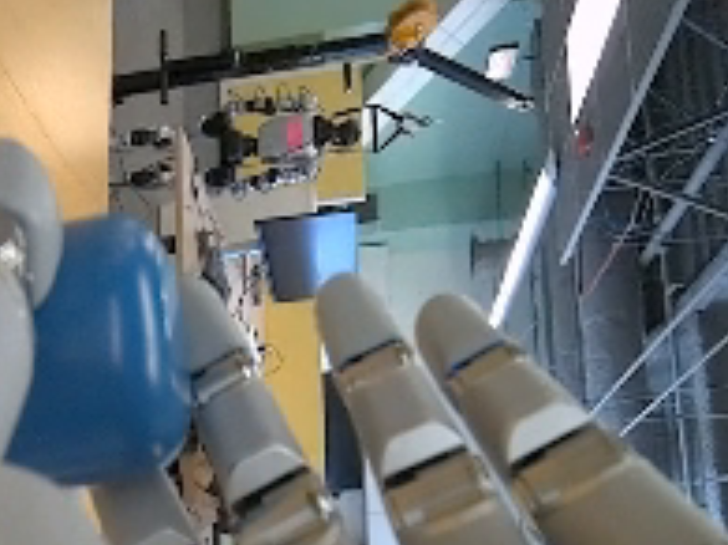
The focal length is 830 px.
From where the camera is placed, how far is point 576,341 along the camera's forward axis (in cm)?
636.4

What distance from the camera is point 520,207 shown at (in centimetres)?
632.4

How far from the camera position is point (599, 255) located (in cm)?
647.5

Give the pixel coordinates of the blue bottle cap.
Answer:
[95,352]

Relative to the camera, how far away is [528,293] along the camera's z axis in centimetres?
641.7

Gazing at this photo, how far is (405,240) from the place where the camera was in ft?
20.652
